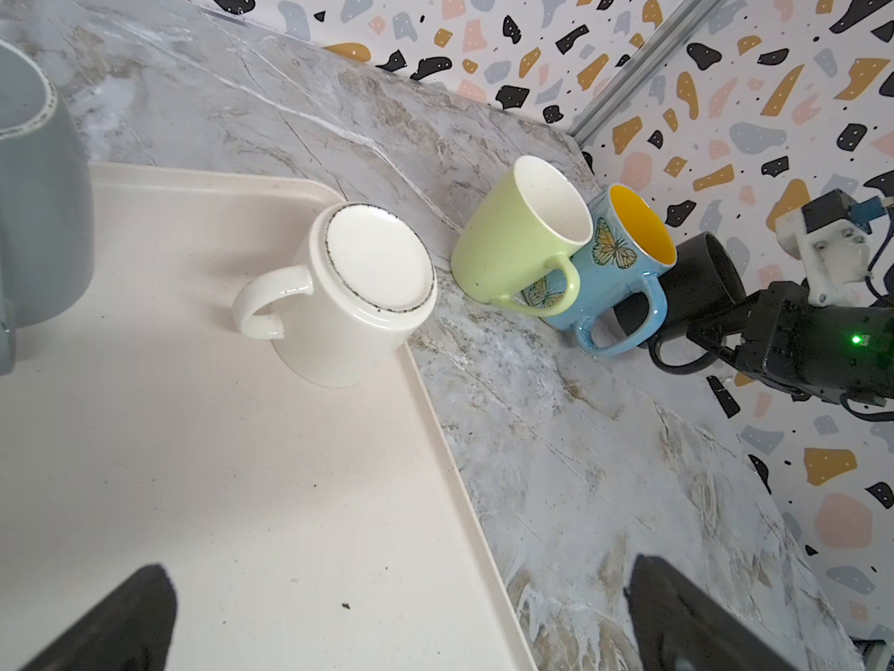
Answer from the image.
Measuring horizontal pixel position from the image's left edge, is the blue butterfly mug at column 617, row 260 farther from that edge than the white mug at column 360, row 296?

yes

Which side border of the image, left or right, has more space between it and the blue butterfly mug at column 617, row 260?

left

For a person facing the camera, which one is on their right, the black mug at column 706, row 276 or the white mug at column 360, row 296?

the white mug

Which direction should the white mug at column 360, row 296 be pushed, away from the camera or toward the camera, so it ends up the same distance from the lens as the blue butterfly mug at column 617, row 260?

away from the camera

